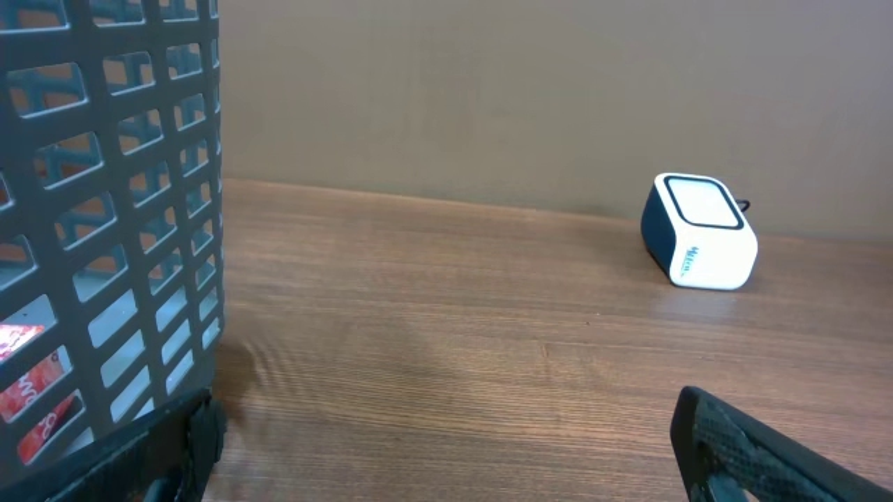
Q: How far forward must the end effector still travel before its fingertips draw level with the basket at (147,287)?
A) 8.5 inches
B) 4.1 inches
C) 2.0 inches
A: B
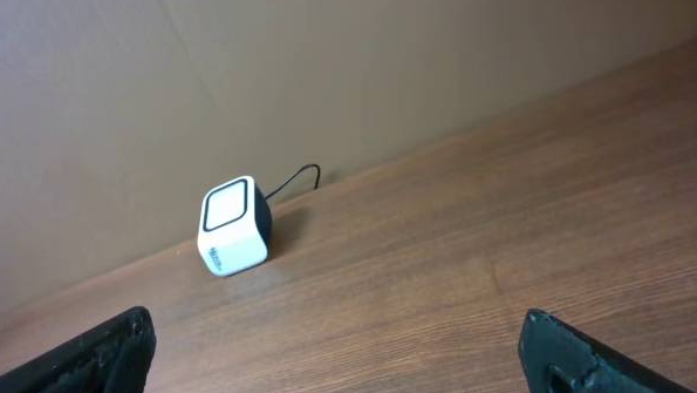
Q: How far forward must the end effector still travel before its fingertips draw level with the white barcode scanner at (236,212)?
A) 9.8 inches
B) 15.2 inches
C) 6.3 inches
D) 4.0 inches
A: B
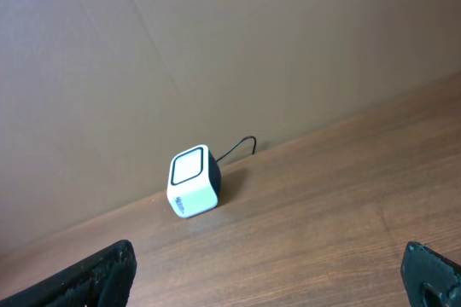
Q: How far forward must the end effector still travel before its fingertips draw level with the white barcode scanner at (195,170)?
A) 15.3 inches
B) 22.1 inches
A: A
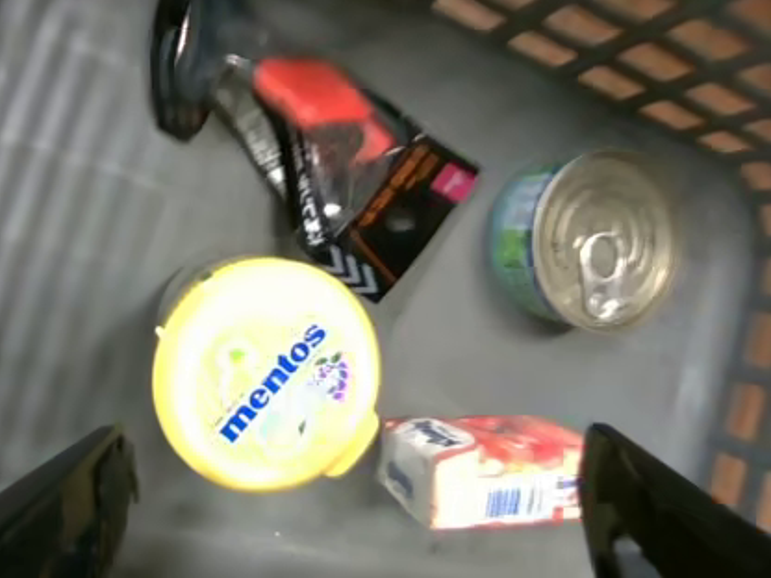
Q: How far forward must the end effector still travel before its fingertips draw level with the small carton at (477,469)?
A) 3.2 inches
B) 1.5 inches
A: A
